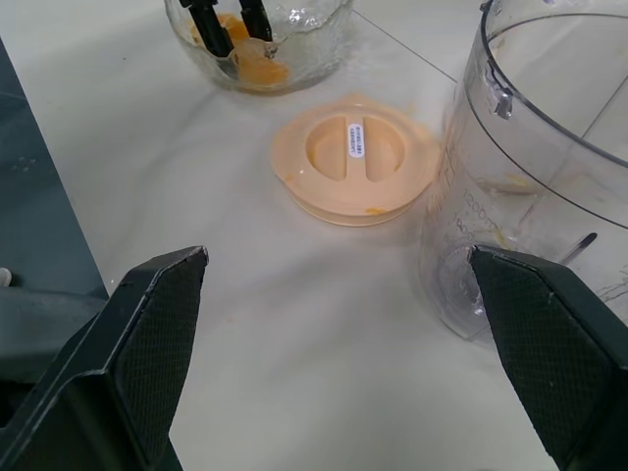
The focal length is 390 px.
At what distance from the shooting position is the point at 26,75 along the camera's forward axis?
1.446ft

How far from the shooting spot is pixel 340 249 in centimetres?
28.9

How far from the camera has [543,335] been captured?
0.071 meters

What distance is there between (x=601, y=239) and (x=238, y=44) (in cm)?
31.7

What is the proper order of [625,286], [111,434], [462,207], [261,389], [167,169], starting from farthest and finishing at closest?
[167,169]
[261,389]
[462,207]
[625,286]
[111,434]

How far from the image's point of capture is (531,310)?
74mm

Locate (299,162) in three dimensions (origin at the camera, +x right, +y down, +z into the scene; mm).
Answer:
(-8, -58, 308)

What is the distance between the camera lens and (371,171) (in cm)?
31.6

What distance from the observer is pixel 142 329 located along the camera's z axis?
64 millimetres

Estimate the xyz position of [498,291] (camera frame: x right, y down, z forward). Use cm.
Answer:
(4.3, 1.3, 8.7)

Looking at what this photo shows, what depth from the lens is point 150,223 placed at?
31.3 cm

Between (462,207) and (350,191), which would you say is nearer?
(462,207)

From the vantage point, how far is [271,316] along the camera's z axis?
0.261m

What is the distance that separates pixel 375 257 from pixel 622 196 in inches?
7.56

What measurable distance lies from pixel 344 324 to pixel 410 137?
0.171 m

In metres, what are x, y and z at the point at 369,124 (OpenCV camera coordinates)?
(0.052, -0.097, 0.336)

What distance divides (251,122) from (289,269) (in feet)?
0.542

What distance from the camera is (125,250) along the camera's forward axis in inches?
11.83

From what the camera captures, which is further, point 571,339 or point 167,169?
point 167,169

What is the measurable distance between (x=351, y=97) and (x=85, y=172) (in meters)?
0.262

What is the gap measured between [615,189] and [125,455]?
122 millimetres

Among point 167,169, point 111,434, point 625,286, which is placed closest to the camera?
point 111,434

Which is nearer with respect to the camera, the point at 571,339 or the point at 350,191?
the point at 571,339
